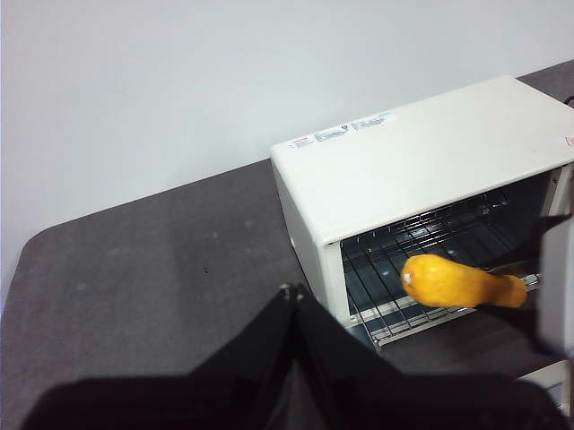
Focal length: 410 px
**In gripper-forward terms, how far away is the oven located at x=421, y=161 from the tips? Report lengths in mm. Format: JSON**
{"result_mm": 341}

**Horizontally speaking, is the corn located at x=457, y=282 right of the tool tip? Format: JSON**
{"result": true}

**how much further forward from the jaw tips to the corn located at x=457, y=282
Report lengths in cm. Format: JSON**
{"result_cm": 15}

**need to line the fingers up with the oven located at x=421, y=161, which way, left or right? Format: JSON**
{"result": "right"}

